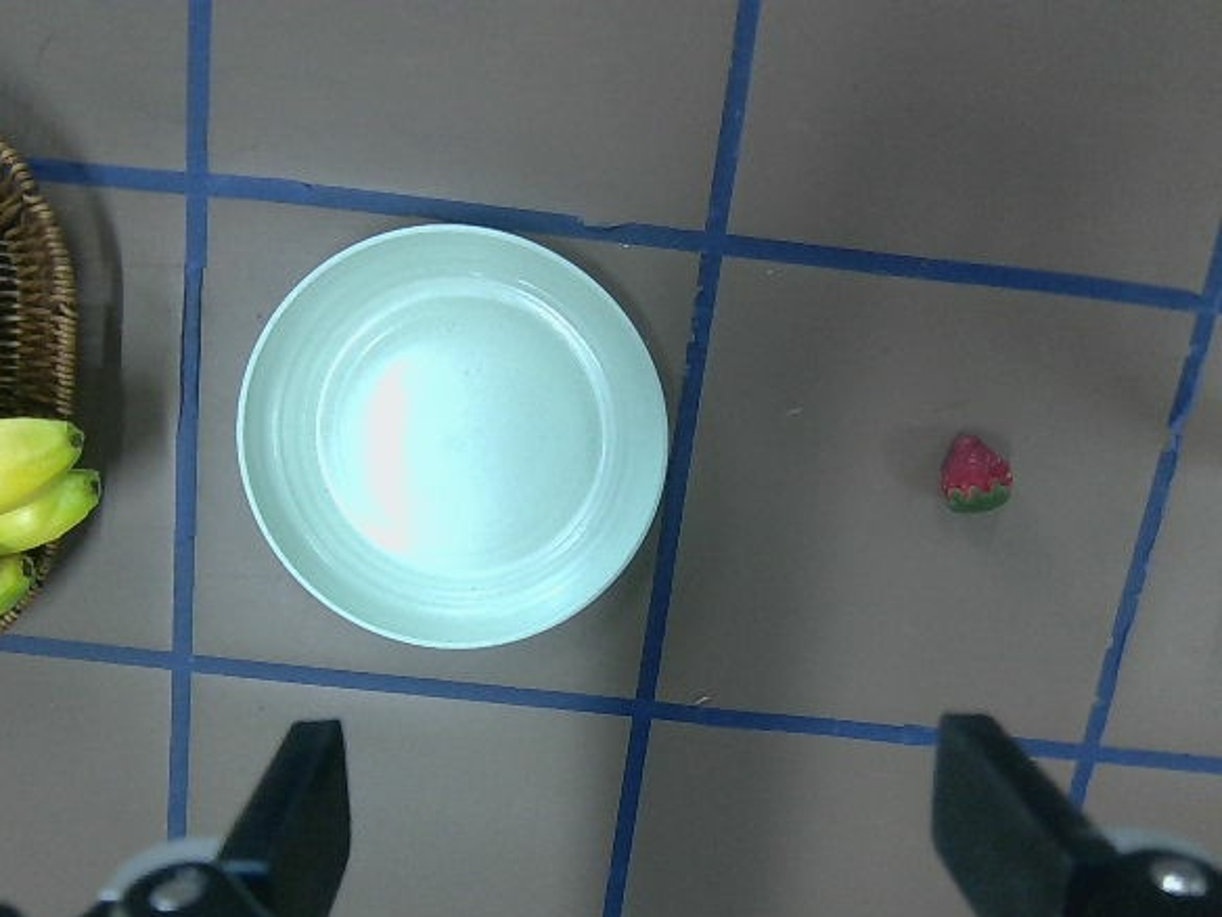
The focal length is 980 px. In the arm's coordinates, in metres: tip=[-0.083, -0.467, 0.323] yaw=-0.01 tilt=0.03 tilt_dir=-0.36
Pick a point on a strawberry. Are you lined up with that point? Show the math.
Strawberry: pixel (978, 476)
Where the gripper would land: (588, 439)
Offset right in the picture ≈ 0.179 m
Offset up in the picture ≈ -0.018 m
Picture right, in the arm's axes = (cos(yaw), sin(yaw)) = (cos(-0.01), sin(-0.01)) = (1.000, -0.010)
Picture up, in the arm's axes = (-sin(yaw), cos(yaw)) = (0.010, 1.000)
Move = offset right × picture right + offset up × picture up = 0.179 × (1.000, -0.010) + (-0.018) × (0.010, 1.000) = (0.179, -0.020) m
Goal = tip + move = (-0.083, -0.467) + (0.179, -0.020) = (0.096, -0.487) m
Length of the move = √(0.179² + (-0.020)²) = 0.180 m
Lined up (within 0.02 m)? 0.180 ≥ 0.02, so no
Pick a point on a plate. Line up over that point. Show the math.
Plate: pixel (453, 423)
Where the gripper would land: (588, 439)
Offset right in the picture ≈ -0.064 m
Offset up in the picture ≈ 0.009 m
Picture right, in the arm's axes = (cos(yaw), sin(yaw)) = (cos(-0.01), sin(-0.01)) = (1.000, -0.010)
Picture up, in the arm's axes = (-sin(yaw), cos(yaw)) = (0.010, 1.000)
Move = offset right × picture right + offset up × picture up = -0.064 × (1.000, -0.010) + 0.009 × (0.010, 1.000) = (-0.064, 0.010) m
Goal = tip + move = (-0.083, -0.467) + (-0.064, 0.010) = (-0.147, -0.457) m
Length of the move = √((-0.064)² + 0.010²) = 0.065 m
Lined up already (within 0.02 m)? 0.065 ≥ 0.02, so no
